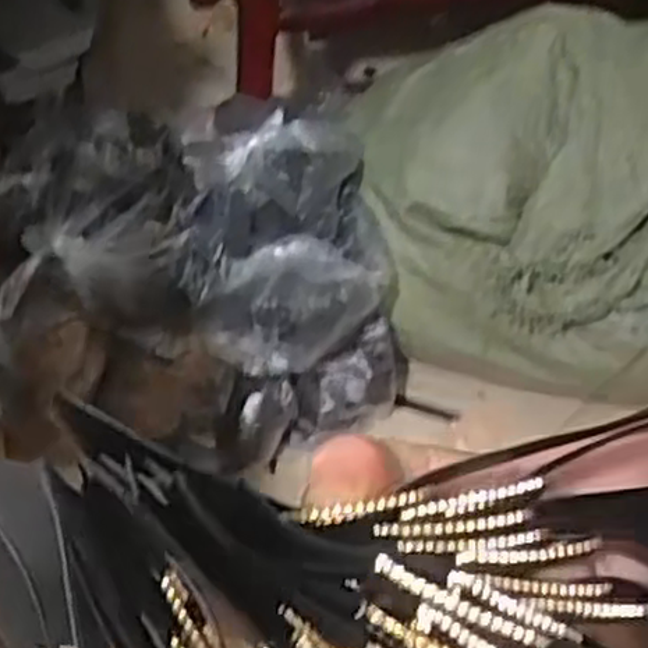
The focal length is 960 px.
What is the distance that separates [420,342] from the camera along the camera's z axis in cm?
125.3

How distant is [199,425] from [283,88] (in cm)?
73.3

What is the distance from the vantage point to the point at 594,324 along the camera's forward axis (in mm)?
1164

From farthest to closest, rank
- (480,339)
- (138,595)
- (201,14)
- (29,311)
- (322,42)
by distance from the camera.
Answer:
(201,14)
(322,42)
(480,339)
(29,311)
(138,595)

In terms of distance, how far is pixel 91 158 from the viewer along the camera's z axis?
1286 millimetres

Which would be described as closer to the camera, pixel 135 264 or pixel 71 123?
pixel 135 264

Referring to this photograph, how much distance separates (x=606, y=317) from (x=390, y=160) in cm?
31.9

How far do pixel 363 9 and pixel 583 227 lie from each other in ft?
1.439

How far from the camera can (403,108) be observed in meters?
1.195

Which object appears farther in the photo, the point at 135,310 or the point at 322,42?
the point at 322,42

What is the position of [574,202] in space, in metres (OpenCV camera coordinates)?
(0.274, -0.135, 1.132)

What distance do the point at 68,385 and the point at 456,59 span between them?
601 mm

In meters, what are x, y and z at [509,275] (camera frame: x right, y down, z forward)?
(0.206, -0.055, 1.146)

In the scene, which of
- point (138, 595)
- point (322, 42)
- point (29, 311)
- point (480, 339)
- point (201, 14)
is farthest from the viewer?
point (201, 14)

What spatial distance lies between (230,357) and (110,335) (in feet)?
0.481

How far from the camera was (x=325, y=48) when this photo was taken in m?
1.571

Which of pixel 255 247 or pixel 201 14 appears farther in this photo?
pixel 201 14

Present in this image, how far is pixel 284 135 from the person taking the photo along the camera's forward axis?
112.7 cm

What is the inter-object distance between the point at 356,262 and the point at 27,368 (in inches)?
15.92

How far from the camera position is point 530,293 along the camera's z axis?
1139mm

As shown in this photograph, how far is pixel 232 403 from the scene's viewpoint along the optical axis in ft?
3.862

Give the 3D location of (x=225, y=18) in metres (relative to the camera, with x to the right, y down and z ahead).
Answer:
(-0.187, -0.571, 1.803)

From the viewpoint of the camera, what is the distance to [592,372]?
3.995 ft
